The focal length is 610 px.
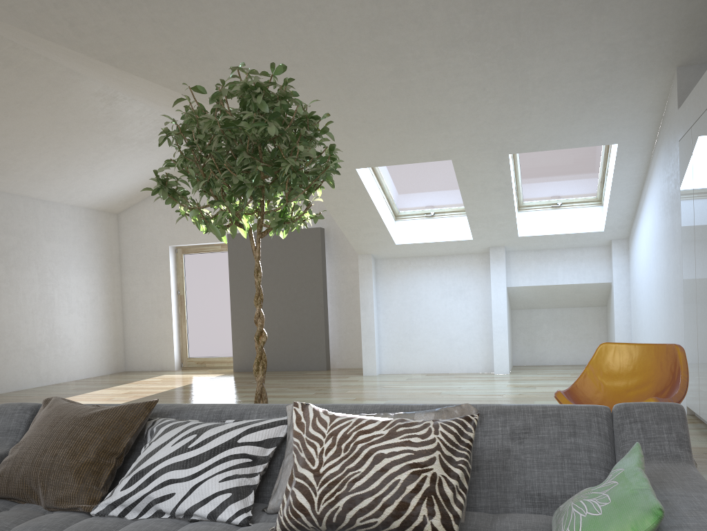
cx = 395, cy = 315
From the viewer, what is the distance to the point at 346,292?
32.2 feet

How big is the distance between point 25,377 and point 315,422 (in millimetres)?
8651

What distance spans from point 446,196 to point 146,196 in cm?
565

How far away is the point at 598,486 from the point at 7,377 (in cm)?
911

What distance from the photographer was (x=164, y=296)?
1060 cm

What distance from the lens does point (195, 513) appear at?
177 cm

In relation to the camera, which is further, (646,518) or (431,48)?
(431,48)

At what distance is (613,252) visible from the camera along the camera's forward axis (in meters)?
7.88

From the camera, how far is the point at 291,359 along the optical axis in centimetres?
974

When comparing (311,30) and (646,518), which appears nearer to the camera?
(646,518)

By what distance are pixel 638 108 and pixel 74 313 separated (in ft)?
28.2

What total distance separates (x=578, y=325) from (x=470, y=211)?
2.77 m

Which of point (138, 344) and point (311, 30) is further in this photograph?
point (138, 344)

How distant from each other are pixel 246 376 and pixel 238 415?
7331 mm

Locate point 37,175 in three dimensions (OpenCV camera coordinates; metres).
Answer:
(-4.94, -1.94, 8.44)

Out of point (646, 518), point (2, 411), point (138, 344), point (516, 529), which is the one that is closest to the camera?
point (646, 518)

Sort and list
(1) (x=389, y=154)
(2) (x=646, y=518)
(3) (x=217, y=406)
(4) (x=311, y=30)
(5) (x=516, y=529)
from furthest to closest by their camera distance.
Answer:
(1) (x=389, y=154) → (4) (x=311, y=30) → (3) (x=217, y=406) → (5) (x=516, y=529) → (2) (x=646, y=518)

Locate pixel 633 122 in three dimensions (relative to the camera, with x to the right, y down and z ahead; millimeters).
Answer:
(2205, -1795, 5688)

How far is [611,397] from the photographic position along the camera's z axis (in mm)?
3719

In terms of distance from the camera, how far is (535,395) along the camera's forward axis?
20.8 ft

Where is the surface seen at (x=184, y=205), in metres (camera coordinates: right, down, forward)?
(-0.85, -0.45, 2.47)

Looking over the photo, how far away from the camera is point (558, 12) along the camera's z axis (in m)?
4.54

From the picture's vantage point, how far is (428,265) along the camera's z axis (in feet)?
28.3
